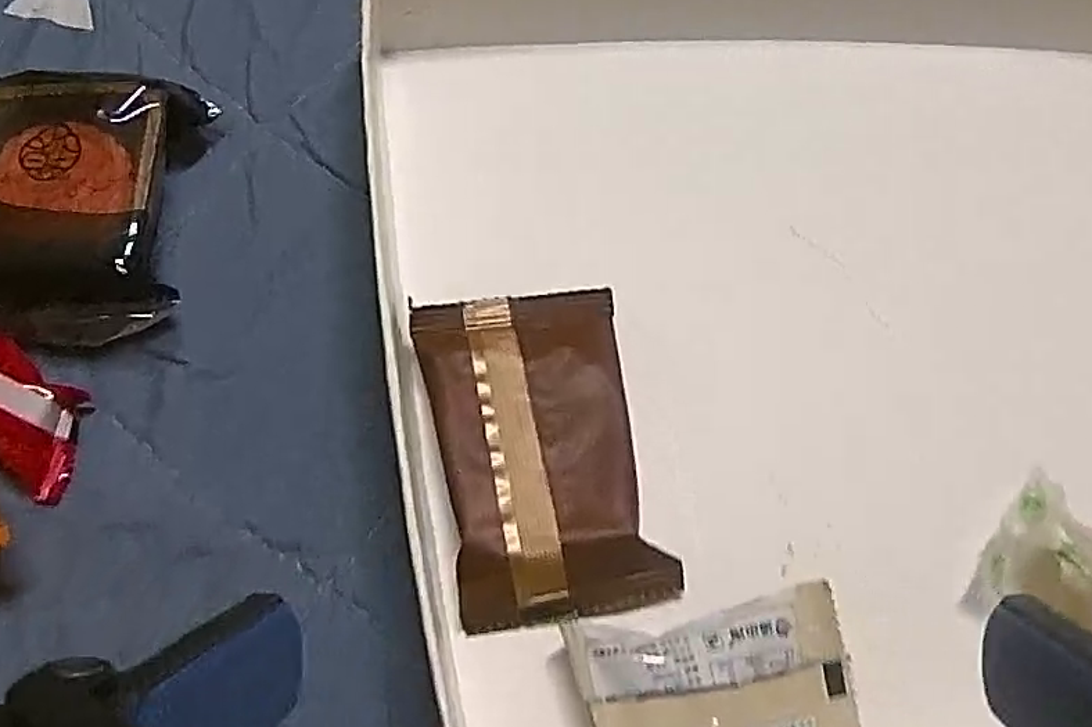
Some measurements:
Suppose the small red candy at (22, 414) and the green-and-white candy at (1062, 567) swapped spots. In the image, which side of the small red candy at (22, 414) would the green-and-white candy at (1062, 567) then be on: right or left?

left

Turning the picture 90 degrees clockwise into portrait, which half would hold the black-wrapped mooncake, the top or bottom?

top

Would a coin placed midway between the brown packet at (542, 456) and the black-wrapped mooncake be on the left of the black-wrapped mooncake in the photo?

no

Starting at the small red candy at (22, 414) in the picture, which direction, right or left, leads horizontally to the green-and-white candy at (1062, 567)?

right

If you stuck a marker halfway between the brown packet at (542, 456) and the beige barcode packet at (729, 726), which side of the marker would the brown packet at (542, 456) be on, left or right?

left

